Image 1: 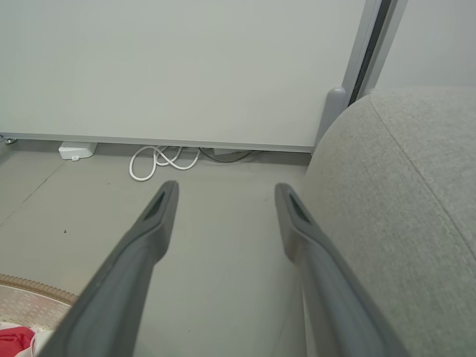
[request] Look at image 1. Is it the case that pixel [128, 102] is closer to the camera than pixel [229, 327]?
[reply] No
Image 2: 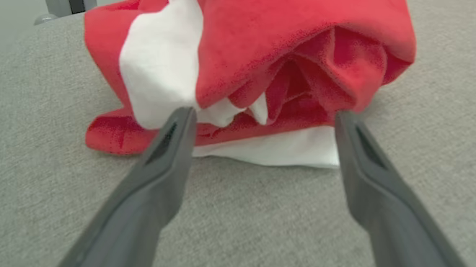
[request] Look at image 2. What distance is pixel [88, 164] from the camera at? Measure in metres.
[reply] 0.189
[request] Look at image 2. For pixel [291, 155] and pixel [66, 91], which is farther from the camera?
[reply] pixel [66, 91]
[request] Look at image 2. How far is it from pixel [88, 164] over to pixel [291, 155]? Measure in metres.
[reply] 0.104
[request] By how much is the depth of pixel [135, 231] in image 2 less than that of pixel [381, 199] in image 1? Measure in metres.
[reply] 0.118
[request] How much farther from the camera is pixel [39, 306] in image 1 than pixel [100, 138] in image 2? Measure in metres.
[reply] 0.114
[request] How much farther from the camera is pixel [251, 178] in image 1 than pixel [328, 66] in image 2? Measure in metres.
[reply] 0.571
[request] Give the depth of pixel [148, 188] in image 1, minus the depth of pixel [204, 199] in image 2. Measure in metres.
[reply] 0.474
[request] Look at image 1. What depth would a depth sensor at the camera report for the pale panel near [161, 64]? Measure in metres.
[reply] 0.540
